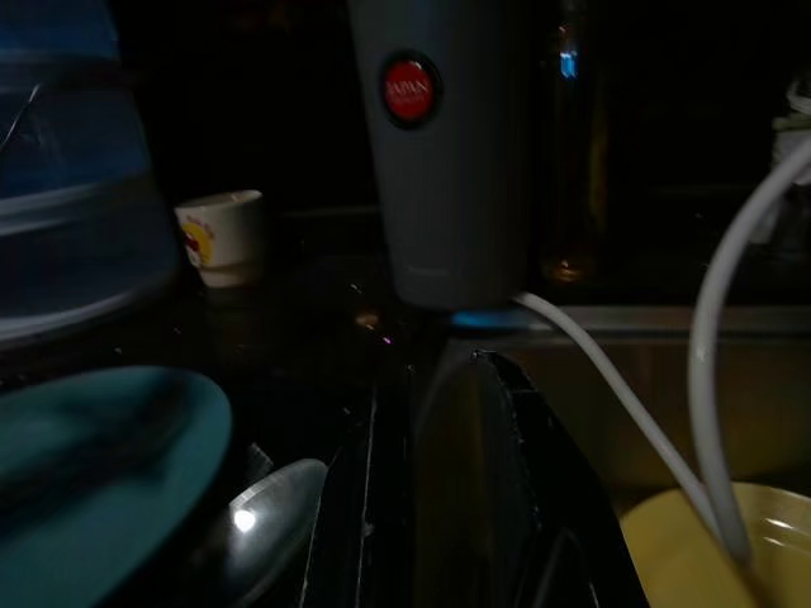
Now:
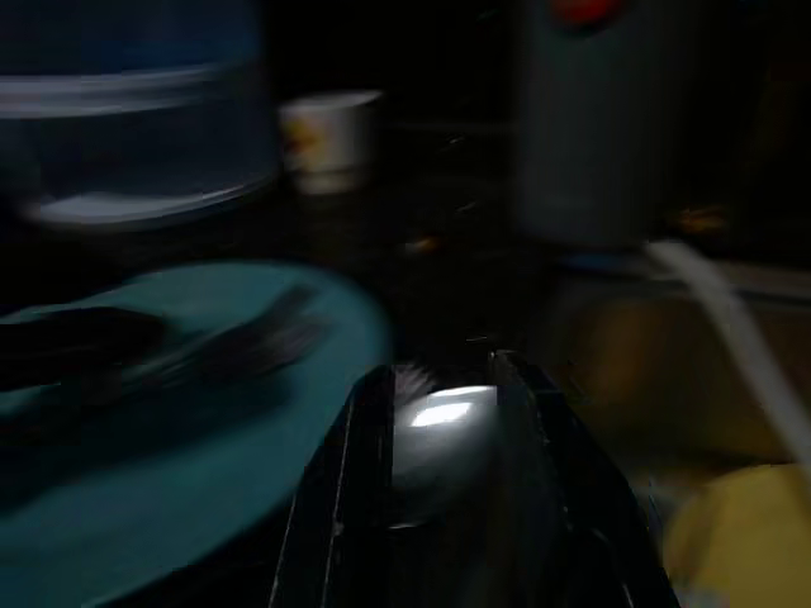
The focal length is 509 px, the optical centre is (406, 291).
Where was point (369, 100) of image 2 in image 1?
[258, 197]
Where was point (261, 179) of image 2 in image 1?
[161, 280]
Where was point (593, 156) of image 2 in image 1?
[449, 227]
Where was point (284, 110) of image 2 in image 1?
[177, 214]
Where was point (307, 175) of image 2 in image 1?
[207, 270]
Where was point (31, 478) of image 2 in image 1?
out of view
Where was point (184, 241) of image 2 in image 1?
[77, 351]
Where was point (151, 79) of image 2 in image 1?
[34, 200]
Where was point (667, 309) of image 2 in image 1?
[544, 356]
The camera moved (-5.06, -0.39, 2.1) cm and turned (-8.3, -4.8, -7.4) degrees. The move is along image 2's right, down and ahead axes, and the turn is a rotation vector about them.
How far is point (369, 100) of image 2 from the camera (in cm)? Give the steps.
Same point in image 1: (258, 197)
Lens distortion: small
Without the rotation = (258, 197) rotated by (8.3, 4.8, 7.4) degrees = (317, 105)
Disparity in x = 317 - 369 = -52 px
Pixels from centre = 317 - 406 = -89 px
Depth = (focal length × move right - pixels from centre × move ahead) / disparity = (509 × (-5.06) - (-89) × 2.1) / (-52) = (-2575.54 - (-186.9)) / (-52) = -2388.64 / (-52) = 45.9 cm
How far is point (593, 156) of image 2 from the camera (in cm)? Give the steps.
Same point in image 1: (449, 227)
Lens distortion: small
Without the rotation = (449, 227) rotated by (8.3, 4.8, 7.4) degrees = (507, 158)
Disparity in x = 507 - 593 = -86 px
Pixels from centre = 507 - 406 = 101 px
Depth = (focal length × move right - pixels from centre × move ahead) / disparity = (509 × (-5.06) - 101 × 2.1) / (-86) = (-2575.54 - 212.1) / (-86) = -2787.64 / (-86) = 32.4 cm
